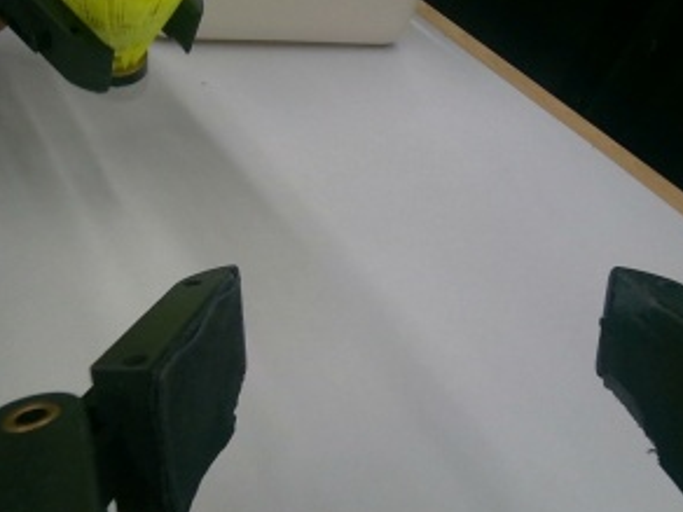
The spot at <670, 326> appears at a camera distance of 76 millimetres.
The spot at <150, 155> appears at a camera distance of 263 millimetres.
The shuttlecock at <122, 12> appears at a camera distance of 156 millimetres.
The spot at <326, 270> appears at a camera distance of 237 millimetres.
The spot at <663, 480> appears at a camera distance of 199 millimetres.
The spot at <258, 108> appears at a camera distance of 321 millimetres.
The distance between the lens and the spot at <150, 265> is 213 millimetres.
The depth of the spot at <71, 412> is 63 millimetres.
